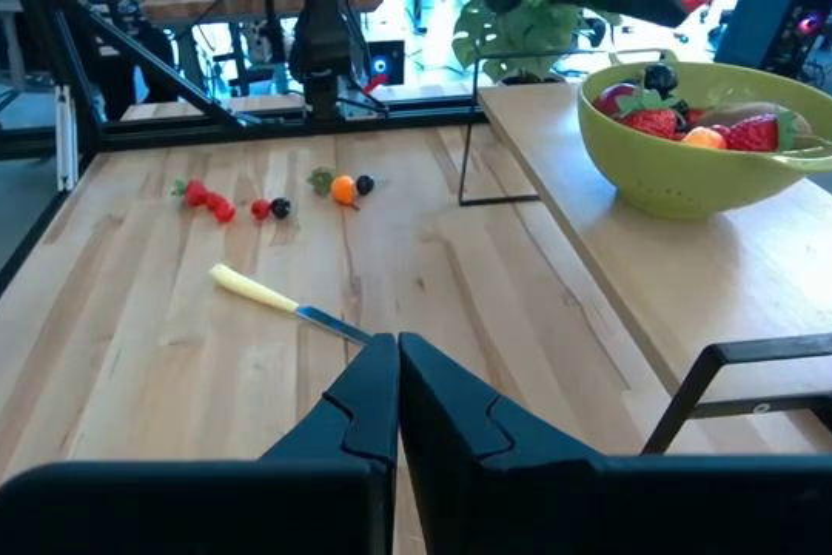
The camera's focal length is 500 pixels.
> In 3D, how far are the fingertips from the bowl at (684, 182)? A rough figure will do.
26 centimeters
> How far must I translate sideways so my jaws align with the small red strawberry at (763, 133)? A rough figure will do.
right by 21 centimeters
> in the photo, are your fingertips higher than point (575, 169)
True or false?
false
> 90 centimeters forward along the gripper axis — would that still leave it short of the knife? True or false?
false
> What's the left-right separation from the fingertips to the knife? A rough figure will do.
left by 13 centimeters
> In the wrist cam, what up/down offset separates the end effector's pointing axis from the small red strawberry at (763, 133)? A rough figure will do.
up by 3 centimeters
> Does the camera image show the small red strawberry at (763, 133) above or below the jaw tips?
above
